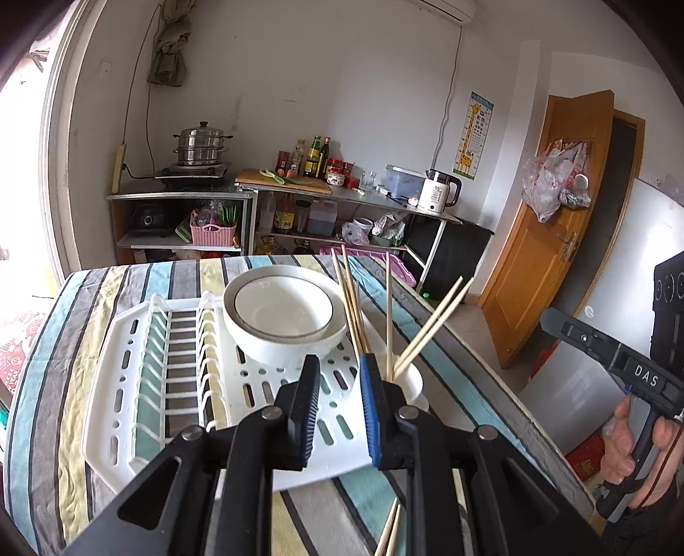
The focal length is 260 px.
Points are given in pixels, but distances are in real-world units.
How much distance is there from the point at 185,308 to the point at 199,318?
0.041m

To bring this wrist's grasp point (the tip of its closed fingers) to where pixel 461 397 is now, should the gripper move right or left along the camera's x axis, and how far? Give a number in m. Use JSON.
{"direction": "right", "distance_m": 0.179}

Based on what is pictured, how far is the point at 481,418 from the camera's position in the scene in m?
0.299

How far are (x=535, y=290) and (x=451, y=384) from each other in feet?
4.794

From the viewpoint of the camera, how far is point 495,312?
5.953 feet

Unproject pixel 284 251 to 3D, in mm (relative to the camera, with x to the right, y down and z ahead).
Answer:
(-329, -262, 1599)

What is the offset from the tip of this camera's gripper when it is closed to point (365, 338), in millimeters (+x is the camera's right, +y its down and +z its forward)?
(28, 10, 132)

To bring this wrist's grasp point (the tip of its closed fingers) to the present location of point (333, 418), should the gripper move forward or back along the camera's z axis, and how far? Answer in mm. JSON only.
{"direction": "forward", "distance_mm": 135}

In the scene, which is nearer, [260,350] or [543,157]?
[260,350]

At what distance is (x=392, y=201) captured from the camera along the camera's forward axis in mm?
1341

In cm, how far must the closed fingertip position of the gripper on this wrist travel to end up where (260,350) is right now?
14.8

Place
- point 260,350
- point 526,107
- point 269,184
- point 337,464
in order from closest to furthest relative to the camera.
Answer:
1. point 337,464
2. point 260,350
3. point 269,184
4. point 526,107

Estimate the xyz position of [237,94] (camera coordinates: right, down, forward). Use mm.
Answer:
(-568, -1130, 1094)

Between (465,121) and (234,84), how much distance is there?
1550 millimetres

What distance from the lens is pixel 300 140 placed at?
132.4 centimetres

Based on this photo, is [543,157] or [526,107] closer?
[543,157]

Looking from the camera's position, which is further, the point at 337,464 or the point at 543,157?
the point at 543,157

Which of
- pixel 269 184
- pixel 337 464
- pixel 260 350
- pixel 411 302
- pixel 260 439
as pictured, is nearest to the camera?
pixel 260 439

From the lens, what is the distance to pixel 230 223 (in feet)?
3.615

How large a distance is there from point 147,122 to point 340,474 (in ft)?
5.527

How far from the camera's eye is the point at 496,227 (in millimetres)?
1757

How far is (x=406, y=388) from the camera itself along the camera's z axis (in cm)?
26.0

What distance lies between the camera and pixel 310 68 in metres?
1.101

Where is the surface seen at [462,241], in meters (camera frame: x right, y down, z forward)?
(0.924, -0.389, 1.769)

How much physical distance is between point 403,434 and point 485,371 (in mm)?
398

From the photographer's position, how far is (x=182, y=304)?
35.3cm

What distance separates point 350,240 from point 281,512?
1516mm
